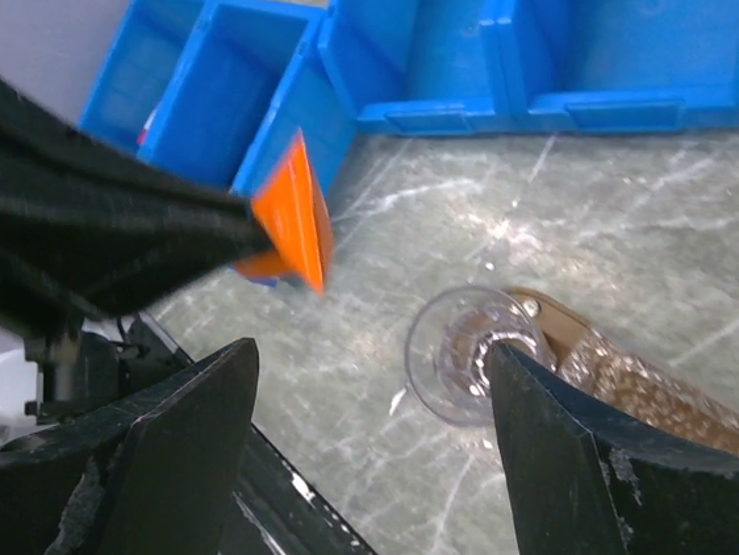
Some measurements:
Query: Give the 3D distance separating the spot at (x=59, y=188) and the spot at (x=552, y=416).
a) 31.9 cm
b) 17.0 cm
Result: b
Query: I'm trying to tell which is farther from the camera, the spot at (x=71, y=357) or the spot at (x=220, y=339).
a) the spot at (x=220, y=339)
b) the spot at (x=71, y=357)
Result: a
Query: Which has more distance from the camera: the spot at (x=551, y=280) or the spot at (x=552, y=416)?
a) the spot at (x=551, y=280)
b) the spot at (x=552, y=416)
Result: a
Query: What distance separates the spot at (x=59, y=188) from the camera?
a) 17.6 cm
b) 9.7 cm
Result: a
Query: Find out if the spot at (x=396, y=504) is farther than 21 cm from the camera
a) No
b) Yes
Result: b
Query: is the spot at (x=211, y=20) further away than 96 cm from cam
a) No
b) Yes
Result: a
